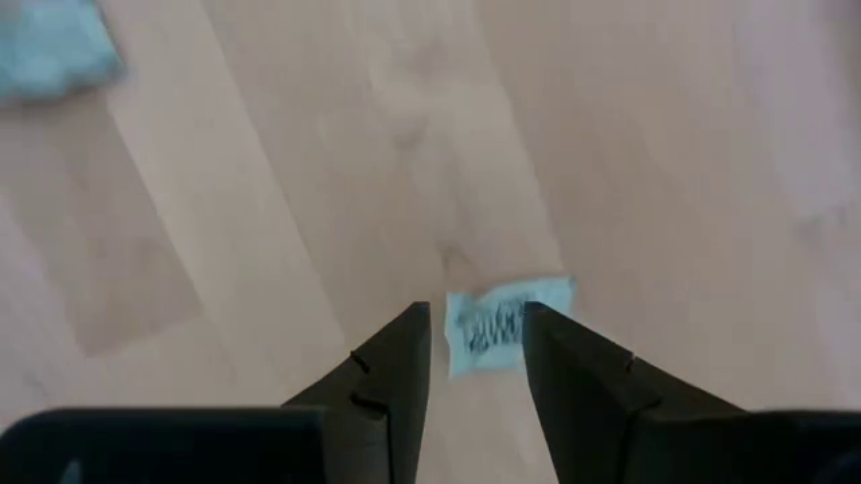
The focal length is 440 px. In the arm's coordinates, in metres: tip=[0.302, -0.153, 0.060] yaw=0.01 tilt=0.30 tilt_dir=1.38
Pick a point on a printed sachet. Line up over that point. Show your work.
Printed sachet: pixel (505, 323)
Spot straight below the gripper: (451, 281)
Error right in the image ≈ 0.022 m
Error up in the image ≈ -0.016 m
Image right, in the arm's axes = (cos(yaw), sin(yaw)) = (cos(0.01), sin(0.01)) = (1.000, 0.010)
Image up, in the arm's axes = (-sin(yaw), cos(yaw)) = (-0.010, 1.000)
Move = error right · image right + error up · image up = 0.022 · (1.000, 0.010) + (-0.016) · (-0.010, 1.000) = (0.022, -0.016) m
New position = tip + move = (0.302, -0.153) + (0.022, -0.016) = (0.324, -0.169) m
Distance to move = √(0.022² + (-0.016)²) = 0.027 m
Lined up to begin with (within 0.02 m)? 0.027 ≥ 0.02, so no
